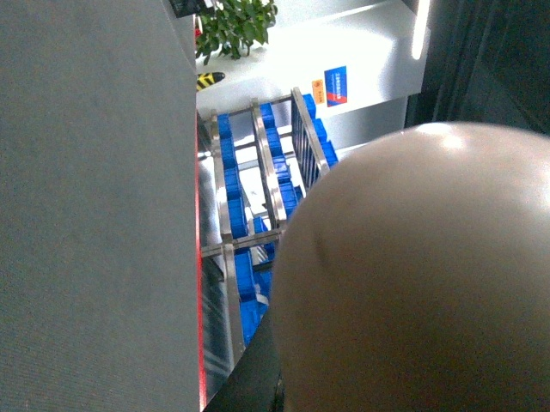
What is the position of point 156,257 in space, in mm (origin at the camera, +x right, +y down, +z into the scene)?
(-205, 71, 554)

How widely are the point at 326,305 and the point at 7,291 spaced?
1.000 feet

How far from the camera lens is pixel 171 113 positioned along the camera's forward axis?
0.838 metres

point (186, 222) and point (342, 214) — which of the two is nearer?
point (342, 214)

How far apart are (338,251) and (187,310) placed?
0.615 meters

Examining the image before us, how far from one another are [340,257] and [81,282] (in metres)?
0.369

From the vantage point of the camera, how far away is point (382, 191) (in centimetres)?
6.5

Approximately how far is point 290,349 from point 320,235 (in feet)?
0.080

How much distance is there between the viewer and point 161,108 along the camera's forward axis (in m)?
0.773

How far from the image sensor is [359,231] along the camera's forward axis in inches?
2.50

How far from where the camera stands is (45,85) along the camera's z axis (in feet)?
1.252

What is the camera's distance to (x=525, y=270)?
5.4cm

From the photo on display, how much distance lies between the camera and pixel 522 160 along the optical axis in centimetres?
6.2

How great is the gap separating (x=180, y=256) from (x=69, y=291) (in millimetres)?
328

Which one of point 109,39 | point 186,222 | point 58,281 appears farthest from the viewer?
point 186,222

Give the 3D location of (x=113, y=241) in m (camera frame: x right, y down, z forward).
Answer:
(-0.217, 0.035, 0.438)

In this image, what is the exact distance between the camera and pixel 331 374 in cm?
6.4

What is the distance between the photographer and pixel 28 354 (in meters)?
0.272

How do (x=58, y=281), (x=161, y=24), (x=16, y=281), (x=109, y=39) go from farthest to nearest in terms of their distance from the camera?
(x=161, y=24)
(x=109, y=39)
(x=58, y=281)
(x=16, y=281)

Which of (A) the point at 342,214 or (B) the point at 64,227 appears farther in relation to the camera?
(B) the point at 64,227

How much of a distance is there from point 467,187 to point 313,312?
3.6 cm

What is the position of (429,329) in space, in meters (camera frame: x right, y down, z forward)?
(0.024, 0.019, 0.056)

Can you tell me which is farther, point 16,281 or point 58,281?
point 58,281
